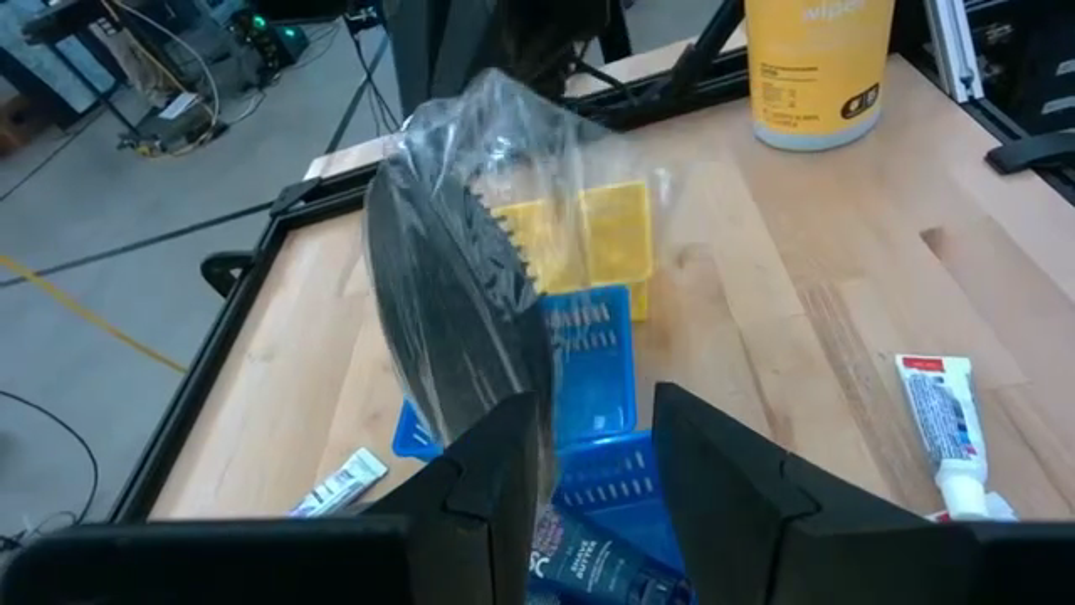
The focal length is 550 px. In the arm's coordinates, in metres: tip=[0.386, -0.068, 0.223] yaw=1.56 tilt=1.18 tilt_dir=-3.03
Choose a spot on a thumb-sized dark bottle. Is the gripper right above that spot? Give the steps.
Thumb-sized dark bottle: at (588, 563)
Going straight down, the gripper lands: below the picture
Error right in the picture ≈ -0.040 m
Error up in the picture ≈ 0.039 m
Picture right, in the arm's axes = (cos(yaw), sin(yaw)) = (cos(1.56), sin(1.56)) = (0.011, 1.000)
Picture up, in the arm's axes = (-sin(yaw), cos(yaw)) = (-1.000, 0.011)
Move = error right × picture right + error up × picture up = -0.040 × (0.011, 1.000) + 0.039 × (-1.000, 0.011) = (-0.039, -0.040) m
Goal = tip + move = (0.386, -0.068) + (-0.039, -0.040) = (0.347, -0.108) m
Length of the move = √((-0.039)² + (-0.040)²) = 0.056 m
Lined up (within 0.02 m)? 0.056 ≥ 0.02, so no
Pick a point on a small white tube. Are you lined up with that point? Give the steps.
Small white tube: at (938, 387)
Going straight down, the gripper lands: below the picture
Error right in the picture ≈ 0.158 m
Error up in the picture ≈ 0.122 m
Picture right, in the arm's axes = (cos(yaw), sin(yaw)) = (cos(1.56), sin(1.56)) = (0.011, 1.000)
Picture up, in the arm's axes = (-sin(yaw), cos(yaw)) = (-1.000, 0.011)
Move = error right × picture right + error up × picture up = 0.158 × (0.011, 1.000) + 0.122 × (-1.000, 0.011) = (-0.120, 0.159) m
Goal = tip + move = (0.386, -0.068) + (-0.120, 0.159) = (0.266, 0.091) m
Length of the move = √((-0.120)² + 0.159²) = 0.199 m
Lined up (within 0.02 m)? 0.199 ≥ 0.02, so no
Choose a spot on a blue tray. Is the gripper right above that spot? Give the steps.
Blue tray: at (592, 350)
Going straight down, the gripper lands: below the picture
Error right in the picture ≈ -0.036 m
Error up in the picture ≈ 0.207 m
Picture right, in the arm's axes = (cos(yaw), sin(yaw)) = (cos(1.56), sin(1.56)) = (0.011, 1.000)
Picture up, in the arm's axes = (-sin(yaw), cos(yaw)) = (-1.000, 0.011)
Move = error right × picture right + error up × picture up = -0.036 × (0.011, 1.000) + 0.207 × (-1.000, 0.011) = (-0.207, -0.034) m
Goal = tip + move = (0.386, -0.068) + (-0.207, -0.034) = (0.179, -0.102) m
Length of the move = √((-0.207)² + (-0.034)²) = 0.210 m
Lined up (within 0.02 m)? 0.210 ≥ 0.02, so no
